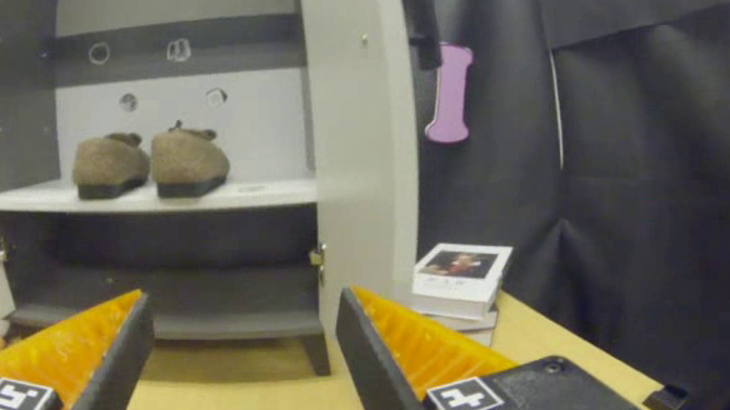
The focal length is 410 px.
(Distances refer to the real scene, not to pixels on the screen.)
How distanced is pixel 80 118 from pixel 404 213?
0.681 m

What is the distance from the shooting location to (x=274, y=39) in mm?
655

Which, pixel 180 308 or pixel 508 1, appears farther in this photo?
pixel 508 1

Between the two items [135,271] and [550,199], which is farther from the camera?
[550,199]

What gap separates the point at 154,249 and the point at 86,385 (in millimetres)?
652

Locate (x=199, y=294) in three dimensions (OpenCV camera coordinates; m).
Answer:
(-0.231, 0.156, 0.538)

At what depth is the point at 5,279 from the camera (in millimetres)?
384

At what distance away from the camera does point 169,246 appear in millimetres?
656

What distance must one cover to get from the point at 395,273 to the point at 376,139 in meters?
0.096

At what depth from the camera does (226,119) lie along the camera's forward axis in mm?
672

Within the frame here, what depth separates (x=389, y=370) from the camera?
10.5 centimetres

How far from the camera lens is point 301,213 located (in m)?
0.703

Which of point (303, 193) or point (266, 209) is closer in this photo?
point (303, 193)

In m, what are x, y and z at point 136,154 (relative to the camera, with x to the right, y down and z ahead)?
(-0.291, -0.069, 0.449)

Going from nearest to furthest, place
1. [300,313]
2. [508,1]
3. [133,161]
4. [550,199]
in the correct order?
[133,161], [300,313], [508,1], [550,199]

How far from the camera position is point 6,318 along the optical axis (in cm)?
37.1

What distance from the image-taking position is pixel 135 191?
0.449 metres

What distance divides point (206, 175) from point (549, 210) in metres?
1.056

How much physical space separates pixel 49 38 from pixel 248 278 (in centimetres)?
63.4

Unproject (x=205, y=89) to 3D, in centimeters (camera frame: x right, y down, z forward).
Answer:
(-28.2, -23.5, 64.8)

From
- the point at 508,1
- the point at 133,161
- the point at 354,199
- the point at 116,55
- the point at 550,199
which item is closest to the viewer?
the point at 354,199

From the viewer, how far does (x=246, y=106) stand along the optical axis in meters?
0.675

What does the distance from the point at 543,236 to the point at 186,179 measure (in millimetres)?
1100
